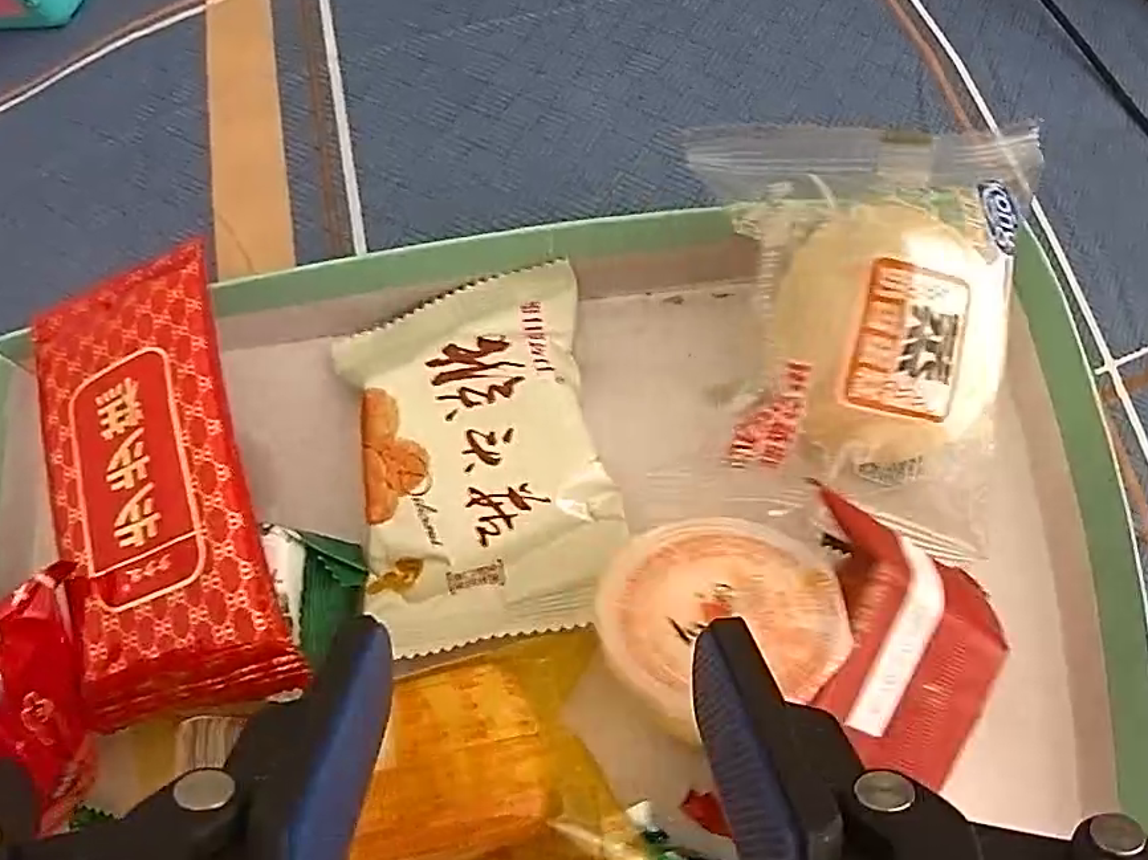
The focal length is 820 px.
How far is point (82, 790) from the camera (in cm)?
16.4
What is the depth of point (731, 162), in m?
0.169
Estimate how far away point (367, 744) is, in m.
0.100
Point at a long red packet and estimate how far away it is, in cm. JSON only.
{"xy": [163, 469], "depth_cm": 16.8}
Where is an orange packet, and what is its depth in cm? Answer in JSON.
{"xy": [468, 761], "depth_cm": 13.4}
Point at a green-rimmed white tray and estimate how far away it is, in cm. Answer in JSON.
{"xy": [1081, 416], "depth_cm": 16.4}
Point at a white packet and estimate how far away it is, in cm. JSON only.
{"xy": [481, 443], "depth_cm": 18.1}
